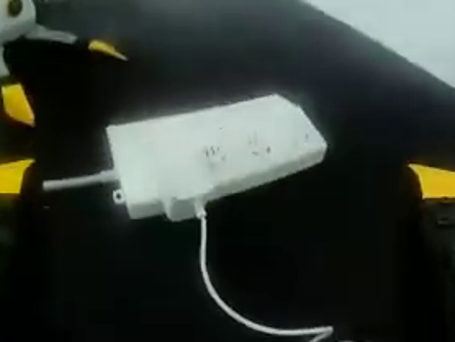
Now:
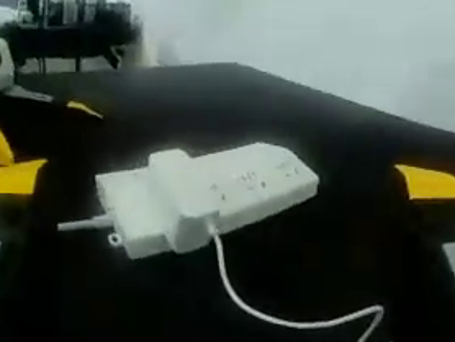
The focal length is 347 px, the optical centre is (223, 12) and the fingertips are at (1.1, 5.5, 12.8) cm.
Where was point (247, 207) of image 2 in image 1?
[247, 175]
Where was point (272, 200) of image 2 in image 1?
[275, 167]
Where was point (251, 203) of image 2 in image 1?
[251, 171]
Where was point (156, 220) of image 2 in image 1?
[153, 183]
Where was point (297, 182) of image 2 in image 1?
[304, 149]
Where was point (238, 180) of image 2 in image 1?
[242, 143]
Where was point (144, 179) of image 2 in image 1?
[147, 138]
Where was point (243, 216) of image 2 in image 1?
[242, 183]
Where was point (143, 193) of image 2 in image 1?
[144, 154]
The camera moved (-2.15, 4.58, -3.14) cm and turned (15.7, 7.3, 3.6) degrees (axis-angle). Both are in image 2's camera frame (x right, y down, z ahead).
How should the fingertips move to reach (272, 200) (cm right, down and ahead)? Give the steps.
Match in image 1: (275, 167)
Lens distortion: too large to triangulate
Depth ≈ 28.2 cm
Right of the camera ≈ 4.5 cm
Down from the camera ≈ 17.2 cm
Offset = (right, down, depth) − fingertips = (4.5, 17.2, 28.2) − (1.1, 5.5, 12.8) = (3.4, 11.7, 15.4) cm
Is that point where the fingertips would close? no
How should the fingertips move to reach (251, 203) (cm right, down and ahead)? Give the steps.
Match in image 1: (251, 171)
Lens distortion: too large to triangulate
Depth ≈ 27.2 cm
Right of the camera ≈ 2.5 cm
Down from the camera ≈ 16.8 cm
Offset = (right, down, depth) − fingertips = (2.5, 16.8, 27.2) − (1.1, 5.5, 12.8) = (1.4, 11.3, 14.4) cm
Is that point where the fingertips would close? no
